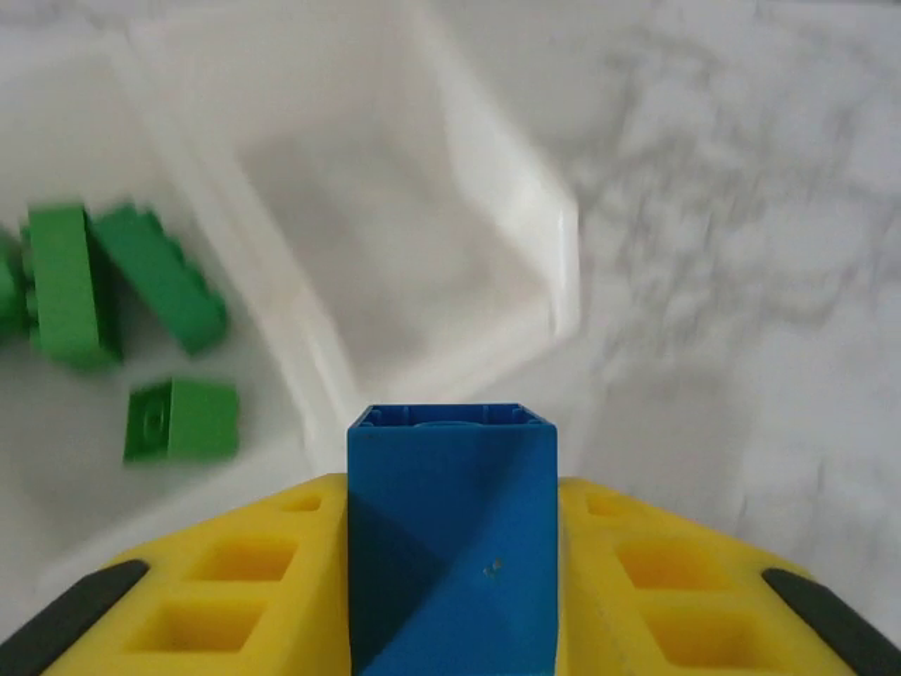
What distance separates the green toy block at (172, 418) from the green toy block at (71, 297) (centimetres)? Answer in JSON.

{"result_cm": 6.3}

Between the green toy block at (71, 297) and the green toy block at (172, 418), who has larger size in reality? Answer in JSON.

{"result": "green toy block at (71, 297)"}

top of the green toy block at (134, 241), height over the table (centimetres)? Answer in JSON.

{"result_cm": 3.5}

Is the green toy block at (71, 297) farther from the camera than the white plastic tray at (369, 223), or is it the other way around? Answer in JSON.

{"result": "white plastic tray"}

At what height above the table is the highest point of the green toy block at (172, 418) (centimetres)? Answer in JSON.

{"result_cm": 3.4}

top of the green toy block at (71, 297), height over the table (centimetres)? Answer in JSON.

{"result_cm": 3.5}

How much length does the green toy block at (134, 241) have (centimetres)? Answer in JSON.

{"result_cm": 6.7}

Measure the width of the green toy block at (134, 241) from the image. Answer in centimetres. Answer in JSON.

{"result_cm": 2.2}

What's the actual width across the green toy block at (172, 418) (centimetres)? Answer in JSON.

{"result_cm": 3.0}

